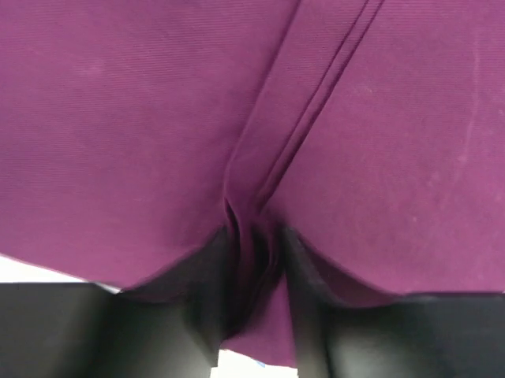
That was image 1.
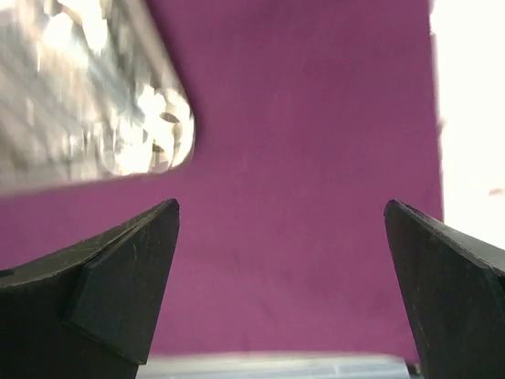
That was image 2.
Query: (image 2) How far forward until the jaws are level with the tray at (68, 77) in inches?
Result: About 4.3 inches along the axis.
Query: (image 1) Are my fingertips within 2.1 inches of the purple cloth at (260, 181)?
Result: Yes.
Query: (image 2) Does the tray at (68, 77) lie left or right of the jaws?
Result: I'm going with left.
